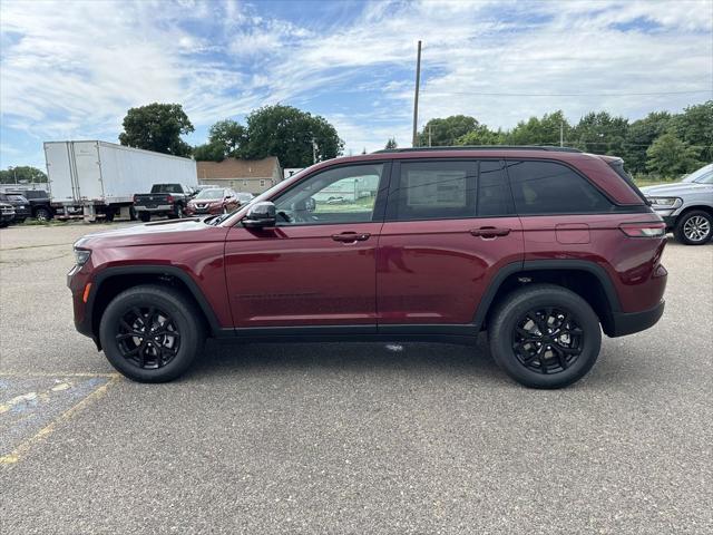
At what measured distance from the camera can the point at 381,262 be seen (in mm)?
3551

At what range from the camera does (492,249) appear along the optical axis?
3.49 meters

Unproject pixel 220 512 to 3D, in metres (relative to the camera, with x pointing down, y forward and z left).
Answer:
(1.19, 2.33, 0.67)

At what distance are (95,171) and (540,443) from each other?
72.0ft

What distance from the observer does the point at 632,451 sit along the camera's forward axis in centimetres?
278

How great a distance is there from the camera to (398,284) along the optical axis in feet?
11.8

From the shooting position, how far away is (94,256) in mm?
3688

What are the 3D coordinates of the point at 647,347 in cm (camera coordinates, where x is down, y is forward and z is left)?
(75, 452, -275)

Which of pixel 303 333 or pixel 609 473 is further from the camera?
pixel 303 333

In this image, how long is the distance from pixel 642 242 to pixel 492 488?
7.02 feet

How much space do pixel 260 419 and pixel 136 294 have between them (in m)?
1.41

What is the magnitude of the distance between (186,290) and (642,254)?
345 cm

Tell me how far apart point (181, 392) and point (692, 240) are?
35.6 ft

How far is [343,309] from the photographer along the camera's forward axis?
367 centimetres

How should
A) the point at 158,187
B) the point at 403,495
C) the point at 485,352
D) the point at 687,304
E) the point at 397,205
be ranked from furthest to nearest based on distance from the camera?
the point at 158,187 → the point at 687,304 → the point at 485,352 → the point at 397,205 → the point at 403,495

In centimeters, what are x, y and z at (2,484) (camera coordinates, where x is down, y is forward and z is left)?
(116, 257, 190)

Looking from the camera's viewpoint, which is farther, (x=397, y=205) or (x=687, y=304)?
(x=687, y=304)

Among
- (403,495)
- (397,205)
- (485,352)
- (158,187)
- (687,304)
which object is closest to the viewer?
(403,495)

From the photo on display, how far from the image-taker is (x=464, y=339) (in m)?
3.68

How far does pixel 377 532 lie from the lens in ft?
7.16

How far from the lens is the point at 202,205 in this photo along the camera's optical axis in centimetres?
1981

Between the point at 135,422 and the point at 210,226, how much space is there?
150cm

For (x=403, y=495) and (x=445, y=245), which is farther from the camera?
(x=445, y=245)
